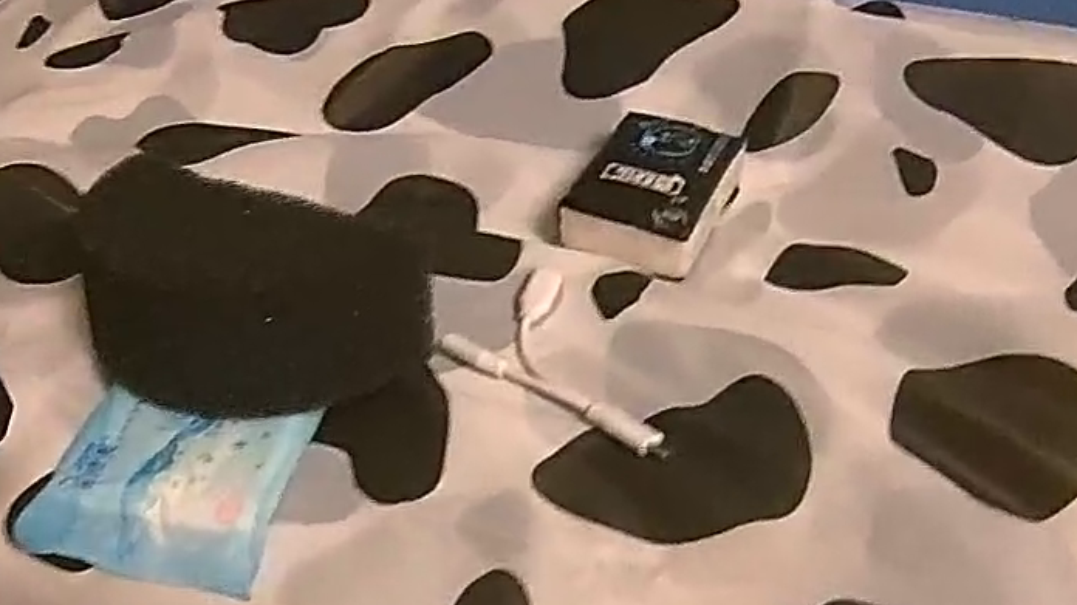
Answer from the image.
Prompt: Which side, left or right, should the arm veer to deliberately nudge the light blue tissue pack? Answer in JSON.
Response: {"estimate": "left"}

Prompt: If every pixel's x were replaced by width minus x, which side would the black foam block at (231, 304) land on, left or right? Answer in JSON.
Response: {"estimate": "right"}

Prompt: To move the light blue tissue pack to the centre of the picture, should it be slid left or right? Answer in JSON.
Response: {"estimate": "right"}

